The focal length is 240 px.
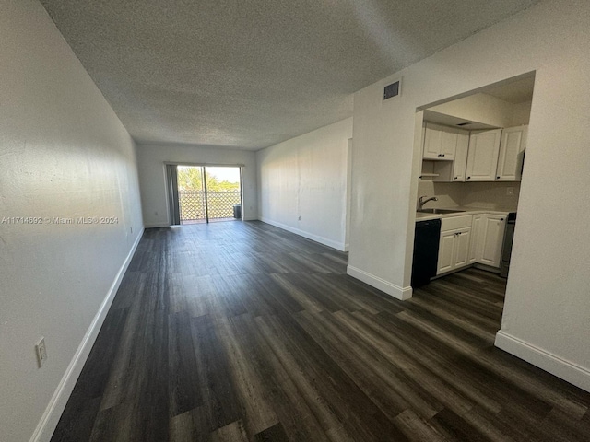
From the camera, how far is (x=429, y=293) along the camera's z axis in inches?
109

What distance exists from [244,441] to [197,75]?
2991 mm

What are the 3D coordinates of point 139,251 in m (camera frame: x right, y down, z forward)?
(-2.87, 0.57, 4.45)

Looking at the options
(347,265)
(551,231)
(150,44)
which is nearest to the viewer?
(551,231)

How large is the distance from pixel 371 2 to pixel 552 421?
2581mm

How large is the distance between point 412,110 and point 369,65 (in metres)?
0.59

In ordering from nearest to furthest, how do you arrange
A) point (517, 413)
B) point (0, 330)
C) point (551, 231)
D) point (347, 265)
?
point (0, 330) < point (517, 413) < point (551, 231) < point (347, 265)

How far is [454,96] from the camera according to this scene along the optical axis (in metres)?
2.02

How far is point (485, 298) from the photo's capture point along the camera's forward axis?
8.57 feet

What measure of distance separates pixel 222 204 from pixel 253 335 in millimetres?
7666

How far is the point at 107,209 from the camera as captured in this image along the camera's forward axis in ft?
9.04

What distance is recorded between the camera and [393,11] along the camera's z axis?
62.1 inches

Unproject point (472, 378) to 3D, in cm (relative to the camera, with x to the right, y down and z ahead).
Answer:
(115, 102, 156)

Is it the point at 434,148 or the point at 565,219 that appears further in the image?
the point at 434,148

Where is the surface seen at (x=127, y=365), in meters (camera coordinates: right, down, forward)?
(-1.16, 1.00, 1.67)

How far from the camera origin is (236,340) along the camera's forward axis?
194 cm

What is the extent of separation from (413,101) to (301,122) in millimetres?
2405

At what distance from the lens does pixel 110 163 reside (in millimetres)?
3115

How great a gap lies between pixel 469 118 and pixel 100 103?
4.38 meters

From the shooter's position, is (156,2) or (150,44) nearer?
(156,2)

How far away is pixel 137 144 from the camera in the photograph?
6469 millimetres

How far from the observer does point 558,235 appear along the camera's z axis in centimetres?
153

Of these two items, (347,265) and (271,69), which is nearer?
(271,69)
